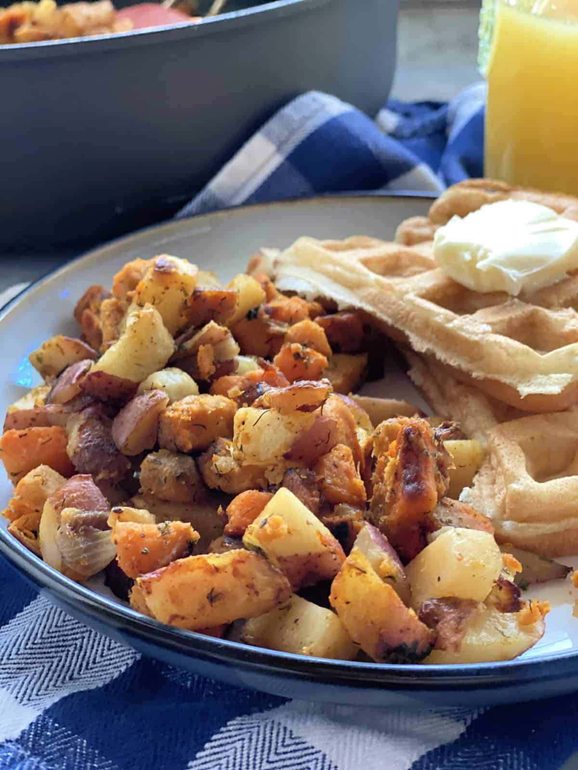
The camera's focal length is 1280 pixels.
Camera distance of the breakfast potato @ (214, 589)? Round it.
Looks like 0.30 meters.

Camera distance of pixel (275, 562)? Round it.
Looks like 0.31 meters.

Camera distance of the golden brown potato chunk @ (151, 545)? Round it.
Looks like 0.31 meters.

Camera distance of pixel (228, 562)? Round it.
Looks like 0.30 meters.

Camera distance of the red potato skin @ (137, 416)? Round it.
Looks like 0.35 meters.

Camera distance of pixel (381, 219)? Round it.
Looks like 0.52 meters.

